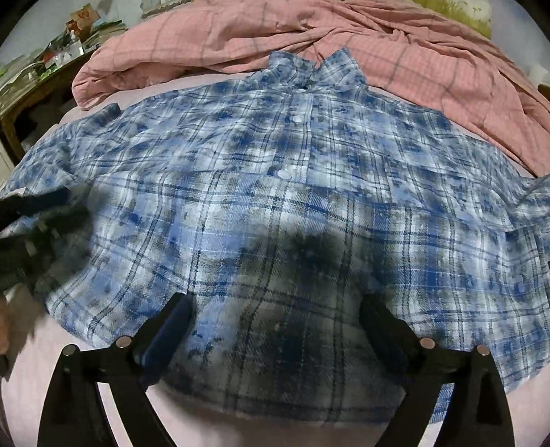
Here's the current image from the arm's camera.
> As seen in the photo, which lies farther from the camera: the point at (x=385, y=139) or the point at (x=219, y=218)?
the point at (x=385, y=139)
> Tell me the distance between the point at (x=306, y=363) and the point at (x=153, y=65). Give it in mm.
581 millimetres
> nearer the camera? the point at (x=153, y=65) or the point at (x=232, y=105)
the point at (x=232, y=105)
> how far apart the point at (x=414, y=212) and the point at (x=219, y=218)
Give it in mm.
127 millimetres
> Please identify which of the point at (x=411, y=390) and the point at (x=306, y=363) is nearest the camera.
the point at (x=411, y=390)
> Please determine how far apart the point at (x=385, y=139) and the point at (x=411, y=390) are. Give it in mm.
250 millimetres
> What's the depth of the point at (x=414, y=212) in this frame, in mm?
132 millimetres
